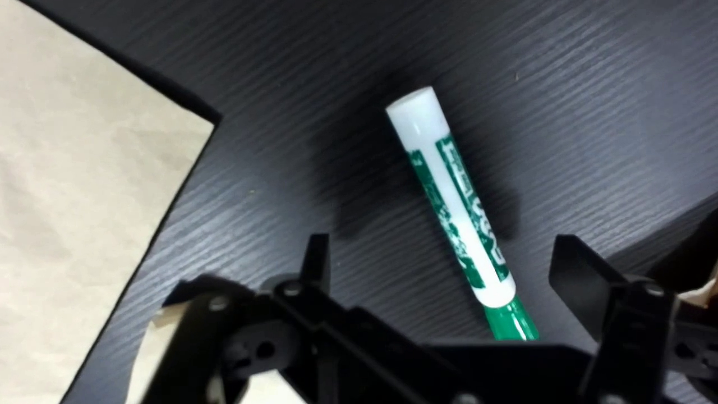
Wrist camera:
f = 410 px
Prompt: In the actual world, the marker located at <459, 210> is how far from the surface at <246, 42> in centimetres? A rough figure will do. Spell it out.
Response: Ten centimetres

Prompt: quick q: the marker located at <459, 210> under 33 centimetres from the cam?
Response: Yes

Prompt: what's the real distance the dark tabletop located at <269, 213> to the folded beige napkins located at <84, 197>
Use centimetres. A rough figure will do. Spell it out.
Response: Seven centimetres

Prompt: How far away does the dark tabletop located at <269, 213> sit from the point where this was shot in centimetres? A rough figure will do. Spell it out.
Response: Seventeen centimetres

